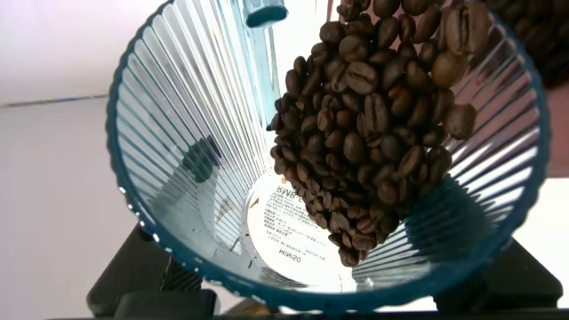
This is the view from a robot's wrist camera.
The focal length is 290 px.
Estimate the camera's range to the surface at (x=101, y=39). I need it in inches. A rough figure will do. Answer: 16
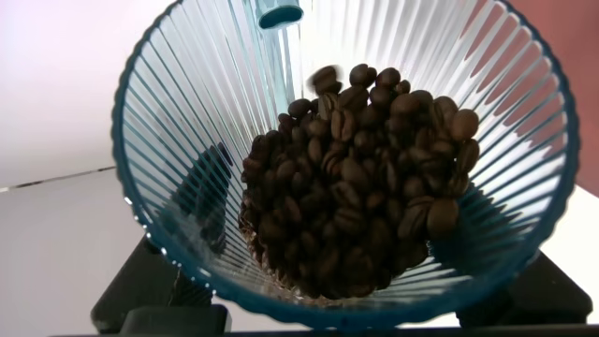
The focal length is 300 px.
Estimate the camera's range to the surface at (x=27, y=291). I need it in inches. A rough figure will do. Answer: 14
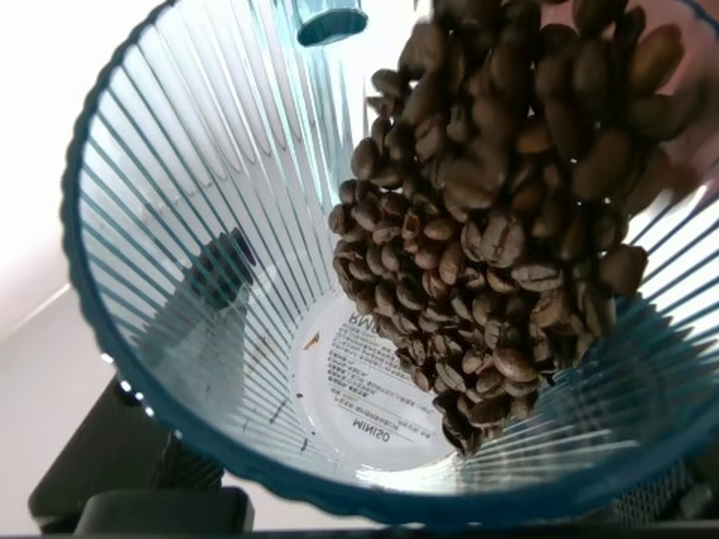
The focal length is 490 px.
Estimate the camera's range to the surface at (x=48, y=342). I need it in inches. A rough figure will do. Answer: 21
